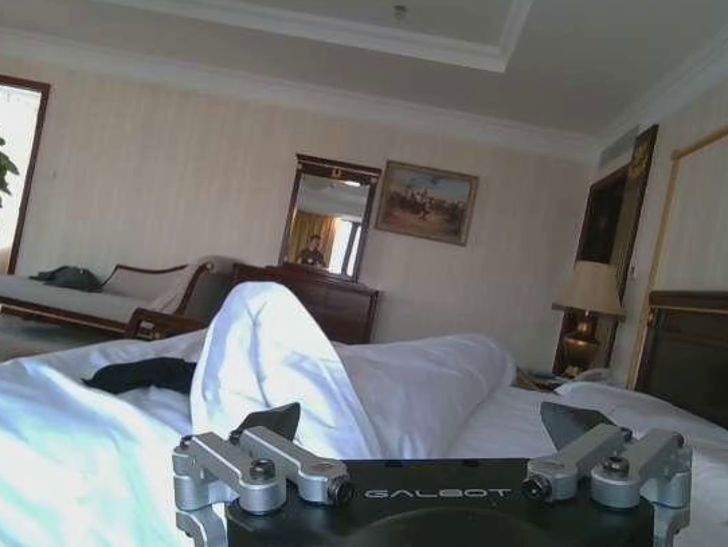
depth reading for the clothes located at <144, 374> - 1.19 m
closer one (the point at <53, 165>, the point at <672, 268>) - the point at <672, 268>
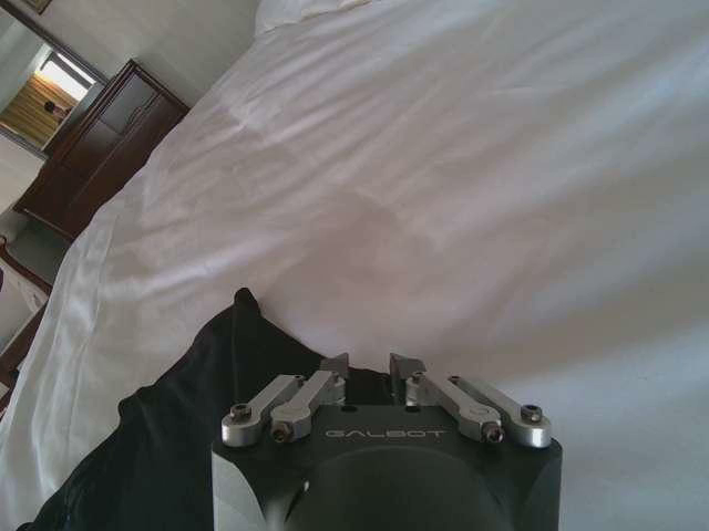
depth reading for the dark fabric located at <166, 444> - 0.30 m
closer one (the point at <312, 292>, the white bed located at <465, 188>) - the white bed located at <465, 188>
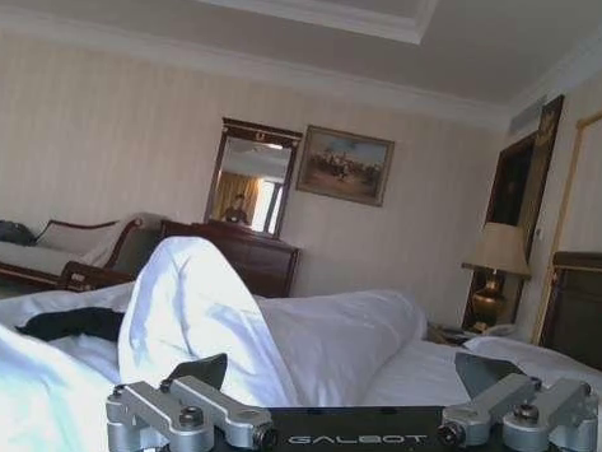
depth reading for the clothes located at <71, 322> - 1.17 m
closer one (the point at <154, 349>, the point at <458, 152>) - the point at <154, 349>
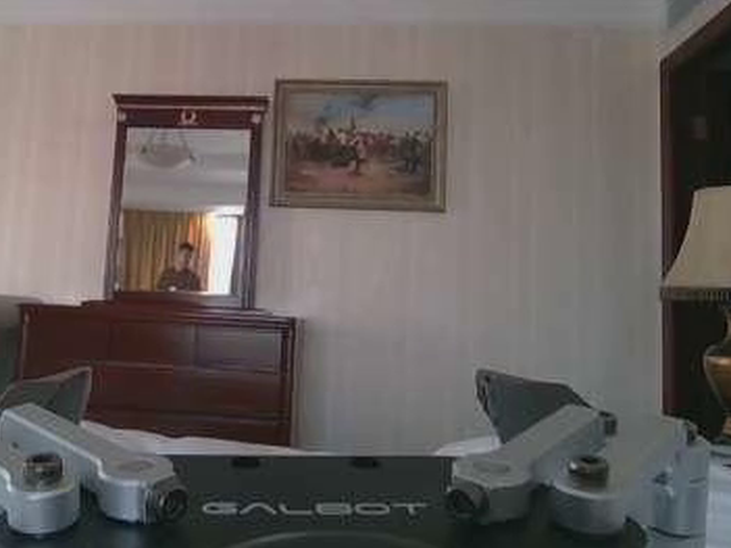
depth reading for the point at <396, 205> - 3.69 m
